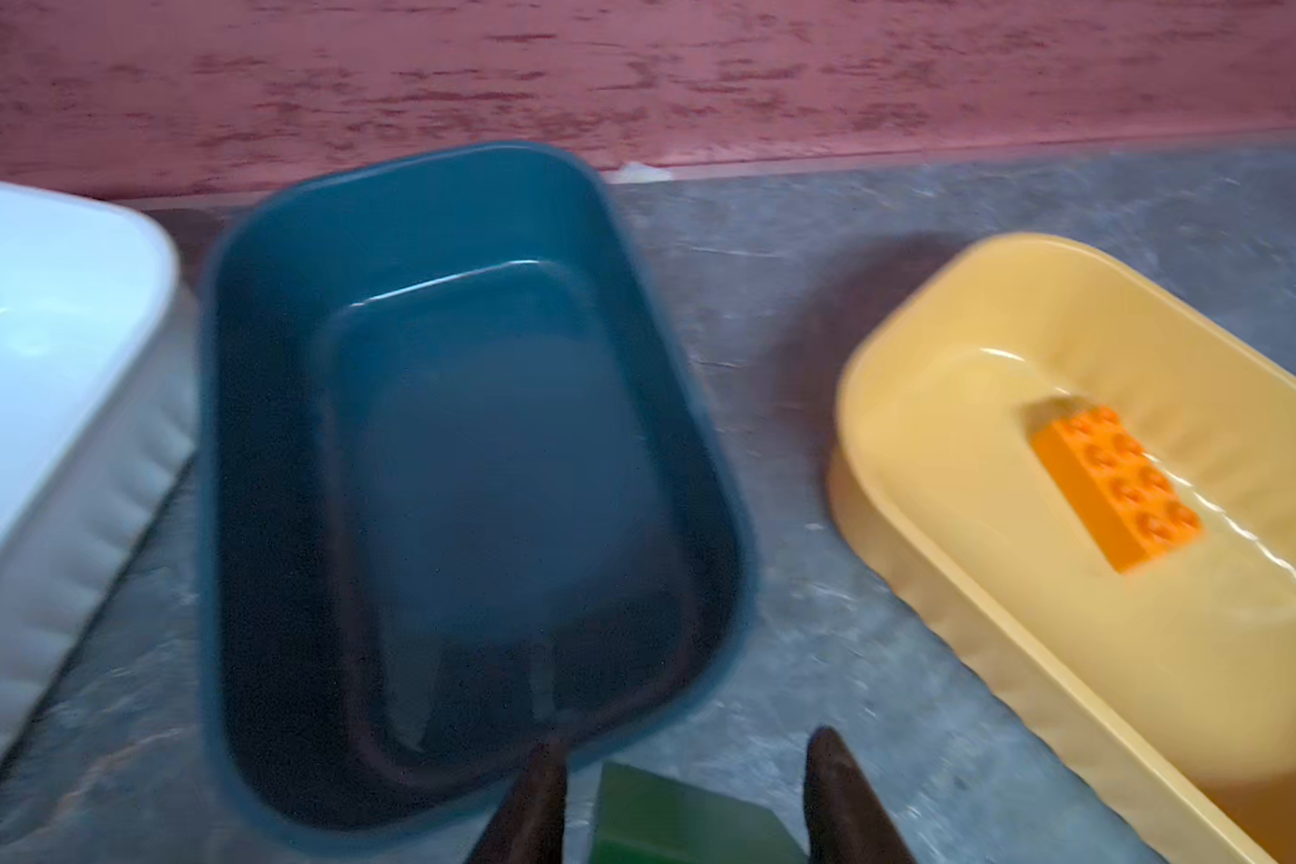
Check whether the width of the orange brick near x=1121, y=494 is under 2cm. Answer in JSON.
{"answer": false}
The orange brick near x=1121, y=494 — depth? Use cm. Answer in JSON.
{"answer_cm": 25.5}
